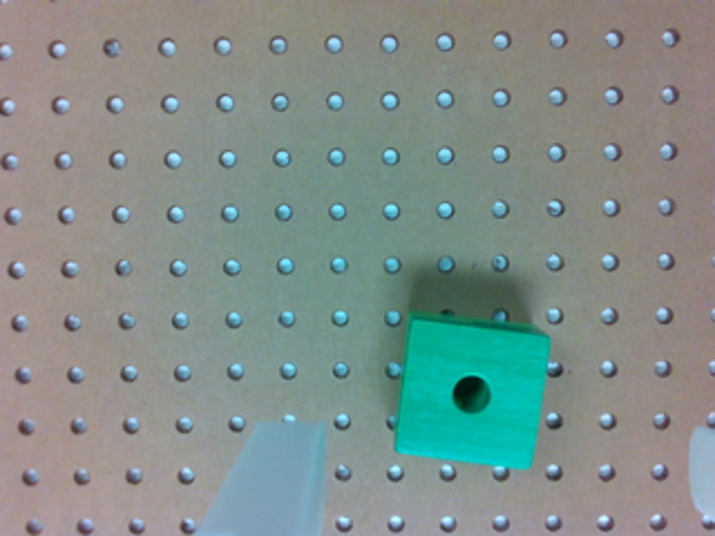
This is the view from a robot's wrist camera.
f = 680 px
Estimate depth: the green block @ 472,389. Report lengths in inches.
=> Roughly 12.5 inches from the viewpoint.
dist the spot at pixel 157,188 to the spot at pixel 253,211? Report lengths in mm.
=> That's roughly 46 millimetres.
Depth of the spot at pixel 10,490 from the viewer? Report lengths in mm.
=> Depth: 336 millimetres.
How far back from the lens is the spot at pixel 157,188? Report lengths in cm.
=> Close to 32.0 centimetres.
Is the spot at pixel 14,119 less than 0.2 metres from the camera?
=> no
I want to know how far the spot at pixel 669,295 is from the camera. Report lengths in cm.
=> The spot at pixel 669,295 sits about 32.1 centimetres away.
